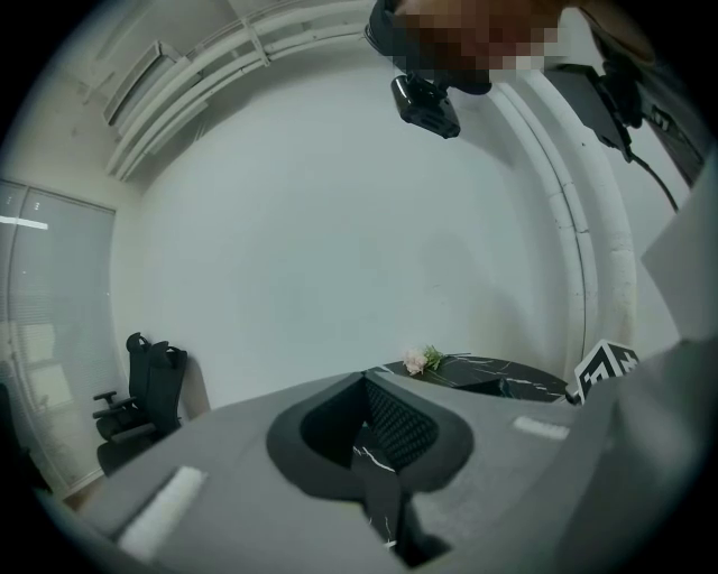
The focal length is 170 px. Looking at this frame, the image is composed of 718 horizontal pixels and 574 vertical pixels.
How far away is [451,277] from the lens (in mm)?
666

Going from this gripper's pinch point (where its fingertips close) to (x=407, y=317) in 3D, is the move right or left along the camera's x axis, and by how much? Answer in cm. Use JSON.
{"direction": "right", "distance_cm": 18.4}

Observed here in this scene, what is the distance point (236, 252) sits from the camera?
0.731 metres

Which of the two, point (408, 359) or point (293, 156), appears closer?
point (408, 359)

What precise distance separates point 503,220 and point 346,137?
884 millimetres

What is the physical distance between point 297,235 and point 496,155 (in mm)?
1154

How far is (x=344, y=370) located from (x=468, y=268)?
2.298ft

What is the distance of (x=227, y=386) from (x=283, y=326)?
1.902ft

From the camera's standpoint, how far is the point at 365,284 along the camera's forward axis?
689 mm

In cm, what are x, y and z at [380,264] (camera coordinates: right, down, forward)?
(8.0, -9.9, 68.4)

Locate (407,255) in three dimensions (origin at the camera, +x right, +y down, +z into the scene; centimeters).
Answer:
(19.1, -13.6, 67.7)

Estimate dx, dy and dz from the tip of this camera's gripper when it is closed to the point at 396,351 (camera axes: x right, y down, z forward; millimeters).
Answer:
(141, 216, 574)

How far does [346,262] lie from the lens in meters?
0.694

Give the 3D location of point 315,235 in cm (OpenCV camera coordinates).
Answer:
(-19.7, -22.6, 70.2)

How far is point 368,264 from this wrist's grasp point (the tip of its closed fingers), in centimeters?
59.8

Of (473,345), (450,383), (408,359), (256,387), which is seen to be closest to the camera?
(450,383)

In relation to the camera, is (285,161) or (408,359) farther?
(285,161)

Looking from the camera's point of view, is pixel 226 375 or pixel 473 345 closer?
pixel 473 345

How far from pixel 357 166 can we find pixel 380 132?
256mm

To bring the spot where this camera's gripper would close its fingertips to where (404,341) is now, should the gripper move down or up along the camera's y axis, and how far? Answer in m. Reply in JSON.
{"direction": "down", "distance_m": 0.171}

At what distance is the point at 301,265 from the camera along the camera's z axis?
70.7cm

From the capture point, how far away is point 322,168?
0.699 meters

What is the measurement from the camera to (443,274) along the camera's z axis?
26.29 inches

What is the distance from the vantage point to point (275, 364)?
0.720 metres

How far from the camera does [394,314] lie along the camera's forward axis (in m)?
0.683

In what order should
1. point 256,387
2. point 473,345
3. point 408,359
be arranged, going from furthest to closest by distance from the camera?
point 256,387 → point 473,345 → point 408,359

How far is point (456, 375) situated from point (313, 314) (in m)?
0.590
